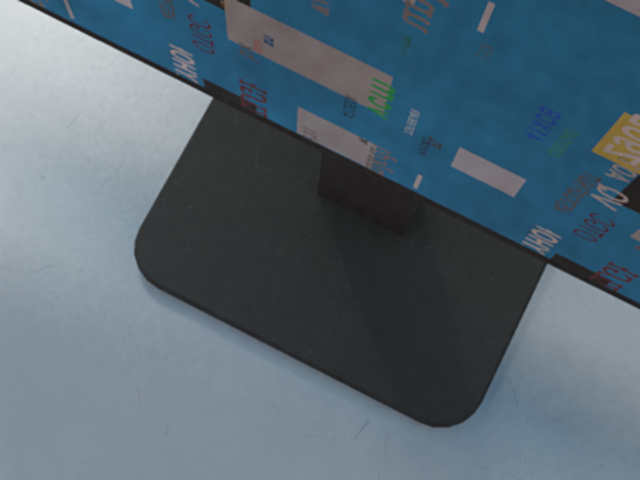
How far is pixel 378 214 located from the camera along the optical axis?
662 millimetres

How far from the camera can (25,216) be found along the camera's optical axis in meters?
0.687

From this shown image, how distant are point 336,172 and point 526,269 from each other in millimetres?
134

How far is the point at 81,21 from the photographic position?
56.4cm

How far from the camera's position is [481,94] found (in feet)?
1.370

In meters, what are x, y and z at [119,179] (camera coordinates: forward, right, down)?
(0.694, -0.118, -0.036)

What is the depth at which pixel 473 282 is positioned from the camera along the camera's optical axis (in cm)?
67.7

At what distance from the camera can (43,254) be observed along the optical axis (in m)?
0.683

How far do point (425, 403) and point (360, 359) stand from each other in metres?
0.044

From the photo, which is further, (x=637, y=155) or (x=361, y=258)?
(x=361, y=258)

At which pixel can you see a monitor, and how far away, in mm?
(417, 121), 472 mm

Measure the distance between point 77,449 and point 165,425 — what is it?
1.99 inches

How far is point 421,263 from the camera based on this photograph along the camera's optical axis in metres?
0.679

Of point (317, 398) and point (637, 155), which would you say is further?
point (317, 398)

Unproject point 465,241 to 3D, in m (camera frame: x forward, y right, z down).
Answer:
(0.683, 0.084, 0.001)

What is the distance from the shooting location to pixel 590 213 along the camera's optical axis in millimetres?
473

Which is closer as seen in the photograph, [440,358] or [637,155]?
[637,155]

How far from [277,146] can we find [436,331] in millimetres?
143
